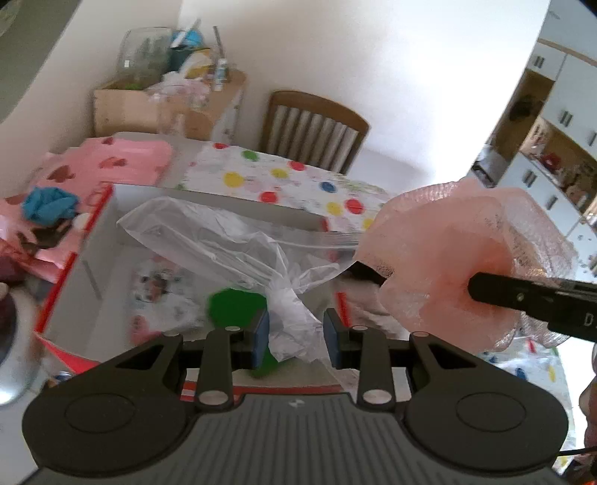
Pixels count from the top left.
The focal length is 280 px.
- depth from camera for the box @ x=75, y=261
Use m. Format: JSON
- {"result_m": 0.206}
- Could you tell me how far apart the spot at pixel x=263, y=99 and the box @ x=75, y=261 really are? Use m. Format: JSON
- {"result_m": 1.122}
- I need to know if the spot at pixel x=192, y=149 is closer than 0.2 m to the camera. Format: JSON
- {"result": false}
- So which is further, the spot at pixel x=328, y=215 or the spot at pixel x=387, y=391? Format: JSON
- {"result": "spot at pixel x=328, y=215"}
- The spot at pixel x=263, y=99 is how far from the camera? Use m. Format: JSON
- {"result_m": 1.104}
